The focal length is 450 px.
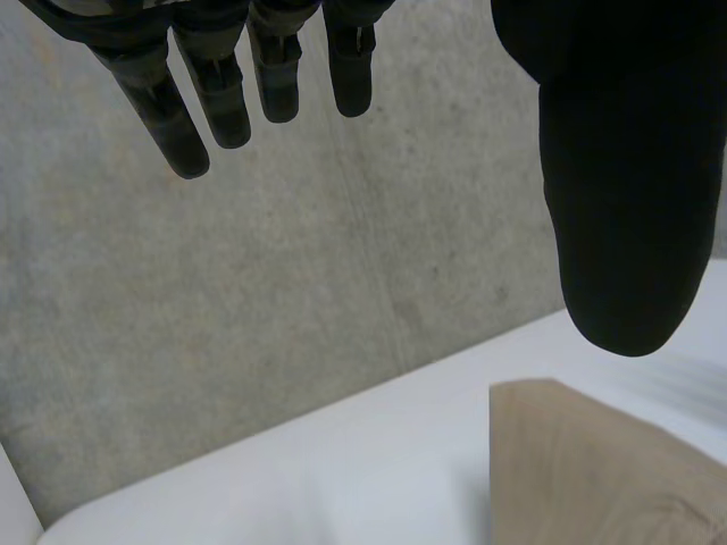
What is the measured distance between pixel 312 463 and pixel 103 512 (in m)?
0.30

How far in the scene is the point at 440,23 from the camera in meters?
0.70

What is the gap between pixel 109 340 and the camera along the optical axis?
2.040ft

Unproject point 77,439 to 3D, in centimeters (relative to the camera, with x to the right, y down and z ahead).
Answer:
(-40.6, 23.2, 62.5)

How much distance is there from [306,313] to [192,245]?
0.20 meters

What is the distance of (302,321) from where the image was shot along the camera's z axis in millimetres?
696

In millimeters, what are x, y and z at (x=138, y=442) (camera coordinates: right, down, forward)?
(-331, 243, 647)

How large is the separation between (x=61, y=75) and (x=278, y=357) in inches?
18.82

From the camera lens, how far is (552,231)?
2.661 ft

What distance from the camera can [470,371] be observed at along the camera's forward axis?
0.70 meters

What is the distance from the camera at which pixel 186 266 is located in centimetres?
63.9

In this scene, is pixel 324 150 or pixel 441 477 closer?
pixel 441 477

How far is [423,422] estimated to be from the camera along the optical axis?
0.59 m

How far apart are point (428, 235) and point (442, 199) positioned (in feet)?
0.21

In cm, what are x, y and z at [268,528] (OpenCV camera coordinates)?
(-10.2, 26.9, 47.1)

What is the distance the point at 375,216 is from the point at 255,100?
24.6cm

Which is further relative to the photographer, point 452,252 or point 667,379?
point 452,252

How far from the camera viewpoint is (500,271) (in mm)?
788

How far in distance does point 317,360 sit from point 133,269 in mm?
300

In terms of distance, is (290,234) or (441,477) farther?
(290,234)

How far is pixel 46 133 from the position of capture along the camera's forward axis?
571 mm
